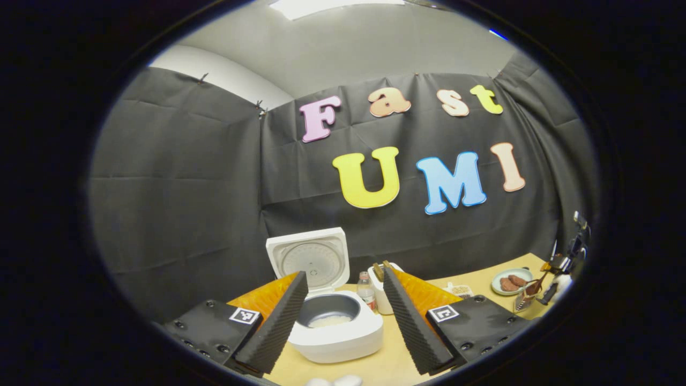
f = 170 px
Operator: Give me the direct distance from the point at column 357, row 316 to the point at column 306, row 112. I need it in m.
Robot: 1.305 m
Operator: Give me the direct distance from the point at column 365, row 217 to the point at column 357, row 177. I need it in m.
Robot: 0.247 m
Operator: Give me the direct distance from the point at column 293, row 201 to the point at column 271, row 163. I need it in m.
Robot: 0.366 m
